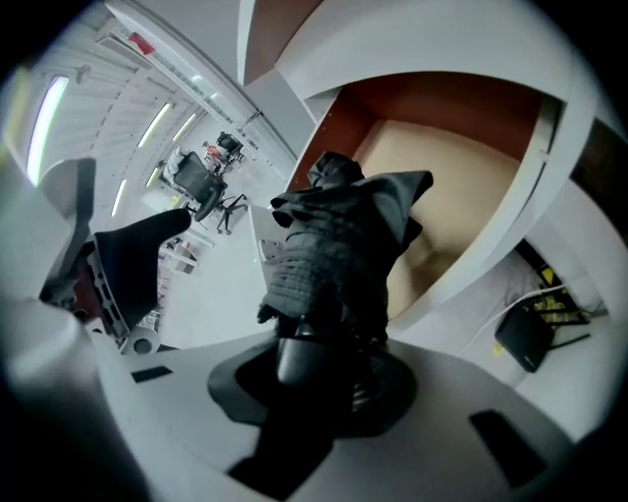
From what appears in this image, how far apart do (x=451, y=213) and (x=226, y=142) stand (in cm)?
497.6

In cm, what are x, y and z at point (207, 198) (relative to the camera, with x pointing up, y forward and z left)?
(68.5, 153.8, 134.5)

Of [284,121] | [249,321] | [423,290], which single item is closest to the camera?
[423,290]

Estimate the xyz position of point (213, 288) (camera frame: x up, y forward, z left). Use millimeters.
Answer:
(-394, 1442, 1145)

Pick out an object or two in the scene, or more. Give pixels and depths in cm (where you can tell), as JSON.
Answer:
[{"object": "wooden drawer", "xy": [461, 166]}, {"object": "umbrella", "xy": [343, 245], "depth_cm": 9.1}]

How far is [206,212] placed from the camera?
4.768 ft

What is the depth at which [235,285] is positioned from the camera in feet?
4.038

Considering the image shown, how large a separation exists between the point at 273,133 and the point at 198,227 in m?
3.131

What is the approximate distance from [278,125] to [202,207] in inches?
66.63

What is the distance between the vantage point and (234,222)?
1811 millimetres

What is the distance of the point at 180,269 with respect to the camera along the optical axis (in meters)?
2.007

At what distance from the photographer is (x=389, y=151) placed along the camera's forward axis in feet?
0.681

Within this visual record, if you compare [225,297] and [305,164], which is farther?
[225,297]

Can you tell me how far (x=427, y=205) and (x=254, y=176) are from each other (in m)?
2.577

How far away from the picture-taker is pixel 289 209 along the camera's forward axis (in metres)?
0.101

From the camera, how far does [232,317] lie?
108.2cm

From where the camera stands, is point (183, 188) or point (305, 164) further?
point (183, 188)

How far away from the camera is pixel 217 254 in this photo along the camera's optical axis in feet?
5.667
